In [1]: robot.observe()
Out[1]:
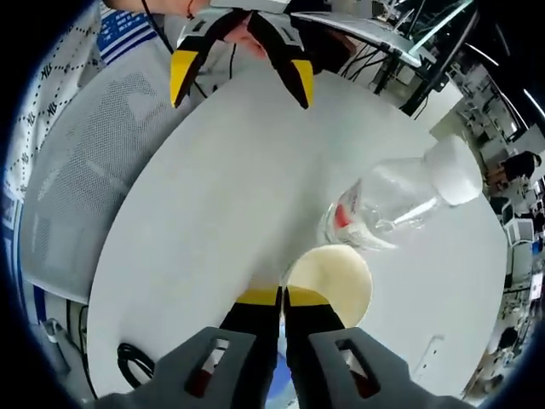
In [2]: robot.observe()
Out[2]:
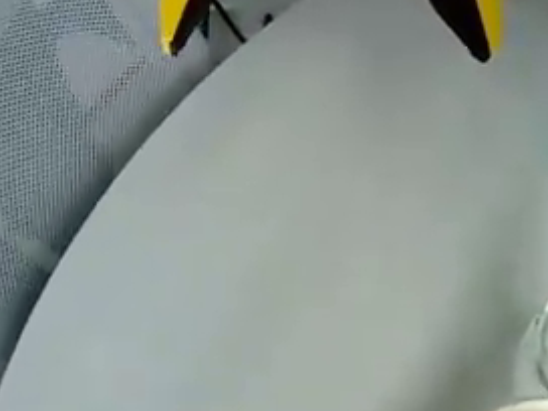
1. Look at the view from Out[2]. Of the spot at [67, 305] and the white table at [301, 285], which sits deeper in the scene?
The spot at [67, 305].
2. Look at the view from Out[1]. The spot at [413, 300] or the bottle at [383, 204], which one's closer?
The bottle at [383, 204].
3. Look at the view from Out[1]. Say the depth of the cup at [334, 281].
About 11.1 centimeters.
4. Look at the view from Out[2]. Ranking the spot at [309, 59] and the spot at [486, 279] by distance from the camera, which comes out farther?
The spot at [309, 59].
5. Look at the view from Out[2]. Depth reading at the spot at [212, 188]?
About 25.2 centimeters.
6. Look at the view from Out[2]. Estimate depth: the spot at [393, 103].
About 25.7 centimeters.
